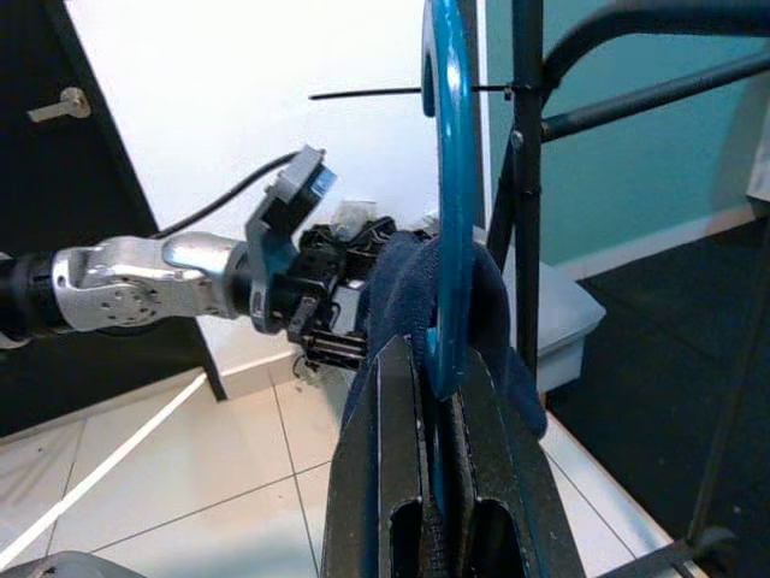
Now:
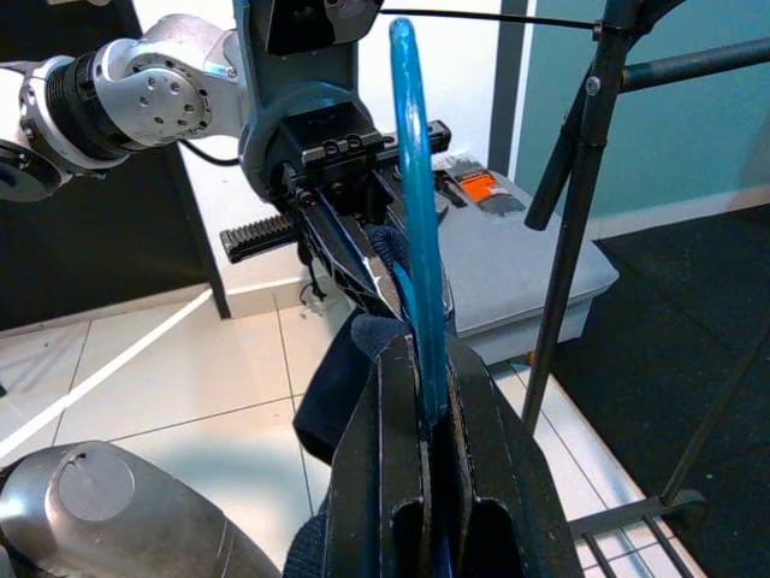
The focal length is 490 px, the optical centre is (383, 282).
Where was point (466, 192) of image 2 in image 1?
hidden
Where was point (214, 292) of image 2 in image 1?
[208, 375]
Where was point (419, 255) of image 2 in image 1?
moved
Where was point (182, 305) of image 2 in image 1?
[177, 392]
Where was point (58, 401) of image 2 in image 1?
[52, 509]
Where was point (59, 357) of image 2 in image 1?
[53, 461]
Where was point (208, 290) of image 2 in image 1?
[202, 374]
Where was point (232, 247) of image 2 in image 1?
moved
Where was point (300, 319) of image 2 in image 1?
[296, 393]
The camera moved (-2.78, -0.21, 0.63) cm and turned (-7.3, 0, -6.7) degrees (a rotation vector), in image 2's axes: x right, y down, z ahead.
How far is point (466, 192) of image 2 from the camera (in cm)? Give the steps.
In image 1: hidden, so can't triangulate
Estimated depth: about 113.3 cm
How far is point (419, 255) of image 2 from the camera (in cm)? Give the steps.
In image 1: it moved, so can't triangulate
Estimated depth: about 6.9 cm
